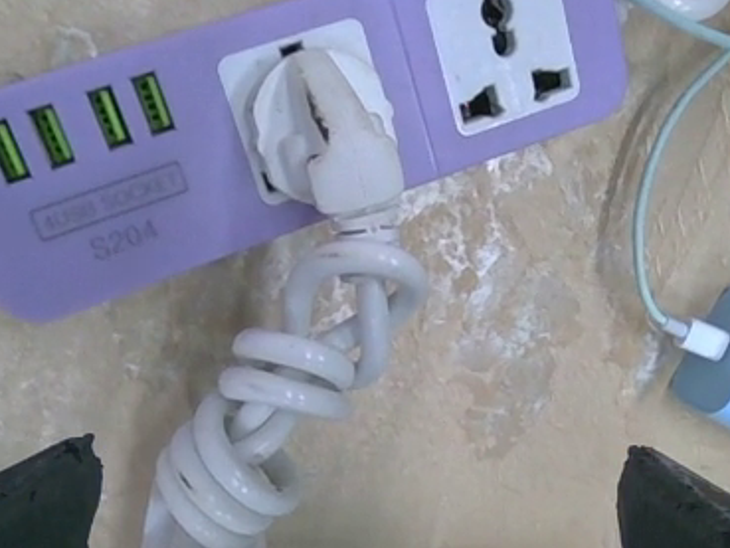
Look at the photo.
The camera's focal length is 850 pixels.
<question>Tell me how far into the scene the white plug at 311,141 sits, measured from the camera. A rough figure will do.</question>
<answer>Roughly 17 cm.</answer>
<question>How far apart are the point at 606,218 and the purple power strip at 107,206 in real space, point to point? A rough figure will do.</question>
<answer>Best guess: 15 cm.</answer>
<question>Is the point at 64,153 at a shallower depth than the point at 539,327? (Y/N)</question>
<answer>Y.</answer>
